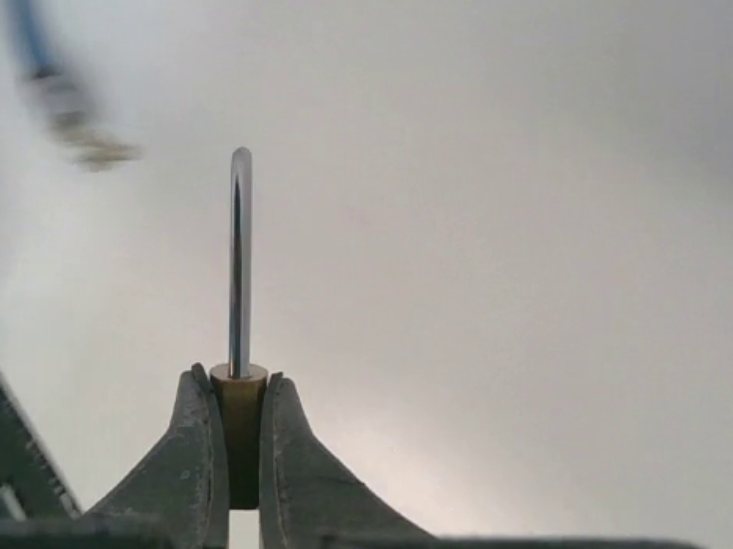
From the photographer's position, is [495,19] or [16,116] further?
[16,116]

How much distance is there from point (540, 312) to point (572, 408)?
3.6 centimetres

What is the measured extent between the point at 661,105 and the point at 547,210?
5.0 cm

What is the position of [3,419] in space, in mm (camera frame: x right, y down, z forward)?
(-262, 105, 451)

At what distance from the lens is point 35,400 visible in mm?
437

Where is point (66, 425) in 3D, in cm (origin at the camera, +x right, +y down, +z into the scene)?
(-19.5, 9.9, 41.4)

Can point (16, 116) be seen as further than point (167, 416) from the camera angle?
Yes

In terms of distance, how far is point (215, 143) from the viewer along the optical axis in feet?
1.184

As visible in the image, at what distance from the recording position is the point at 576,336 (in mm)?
257

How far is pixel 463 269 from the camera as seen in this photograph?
0.282 m

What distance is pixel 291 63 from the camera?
1.108 ft

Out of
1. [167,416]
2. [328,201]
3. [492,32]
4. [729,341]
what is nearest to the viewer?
[729,341]

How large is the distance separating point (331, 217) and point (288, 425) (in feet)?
0.709

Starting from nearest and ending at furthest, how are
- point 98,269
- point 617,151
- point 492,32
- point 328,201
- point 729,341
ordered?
1. point 729,341
2. point 617,151
3. point 492,32
4. point 328,201
5. point 98,269

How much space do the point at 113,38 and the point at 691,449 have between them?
38.1cm

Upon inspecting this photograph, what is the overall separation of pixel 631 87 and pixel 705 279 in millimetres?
71

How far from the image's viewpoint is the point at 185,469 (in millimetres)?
87

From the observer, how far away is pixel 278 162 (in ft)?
1.105

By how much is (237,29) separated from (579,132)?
0.190m

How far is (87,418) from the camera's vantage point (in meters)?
0.404

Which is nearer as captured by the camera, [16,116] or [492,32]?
[492,32]

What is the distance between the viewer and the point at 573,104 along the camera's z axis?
265 millimetres

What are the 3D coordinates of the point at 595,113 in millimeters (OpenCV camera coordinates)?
(80, -57, 261)
